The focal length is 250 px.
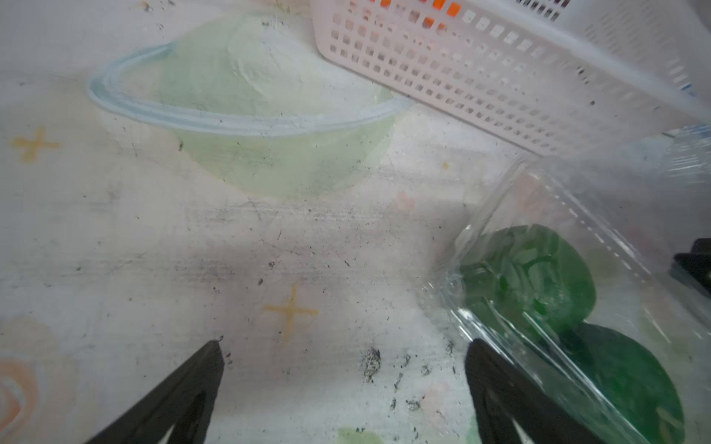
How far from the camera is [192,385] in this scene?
0.078 meters

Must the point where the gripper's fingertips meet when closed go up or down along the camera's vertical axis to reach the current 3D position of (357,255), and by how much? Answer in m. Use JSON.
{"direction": "up", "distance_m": 0.024}

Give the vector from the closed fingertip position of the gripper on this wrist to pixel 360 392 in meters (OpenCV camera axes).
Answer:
(0.007, 0.047, 0.051)

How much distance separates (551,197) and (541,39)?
5.62 inches

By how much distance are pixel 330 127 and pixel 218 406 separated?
18.7cm

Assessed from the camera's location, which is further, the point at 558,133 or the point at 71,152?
the point at 558,133

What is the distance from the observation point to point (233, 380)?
135 millimetres

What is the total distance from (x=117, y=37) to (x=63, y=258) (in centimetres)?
16.3

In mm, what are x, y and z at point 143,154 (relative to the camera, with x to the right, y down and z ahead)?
(-136, -37, 166)

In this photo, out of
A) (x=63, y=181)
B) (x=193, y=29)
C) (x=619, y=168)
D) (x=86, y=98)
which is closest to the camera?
(x=63, y=181)

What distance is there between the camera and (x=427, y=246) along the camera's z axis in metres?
0.189

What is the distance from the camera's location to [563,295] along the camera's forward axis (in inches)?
5.57

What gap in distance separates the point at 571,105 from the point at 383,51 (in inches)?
5.96

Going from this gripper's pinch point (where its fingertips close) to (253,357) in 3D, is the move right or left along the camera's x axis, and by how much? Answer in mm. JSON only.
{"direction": "left", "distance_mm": 53}

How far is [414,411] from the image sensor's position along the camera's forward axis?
0.150m

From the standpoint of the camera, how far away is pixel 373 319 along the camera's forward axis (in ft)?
0.533

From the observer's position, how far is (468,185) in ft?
0.719

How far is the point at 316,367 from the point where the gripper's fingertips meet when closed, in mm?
63

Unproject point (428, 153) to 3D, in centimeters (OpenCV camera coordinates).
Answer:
(7.2, -5.1, 22.2)

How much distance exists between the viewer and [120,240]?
0.146 metres

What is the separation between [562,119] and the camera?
20.6 centimetres

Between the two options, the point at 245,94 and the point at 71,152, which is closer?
the point at 71,152

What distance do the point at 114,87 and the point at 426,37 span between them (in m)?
0.227

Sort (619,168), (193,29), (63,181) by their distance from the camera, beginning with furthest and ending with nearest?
1. (619,168)
2. (193,29)
3. (63,181)

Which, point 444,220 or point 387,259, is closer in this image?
point 387,259

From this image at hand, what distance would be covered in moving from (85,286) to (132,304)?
0.083 feet

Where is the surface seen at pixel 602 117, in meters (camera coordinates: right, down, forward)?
(0.196, -0.070, 0.192)
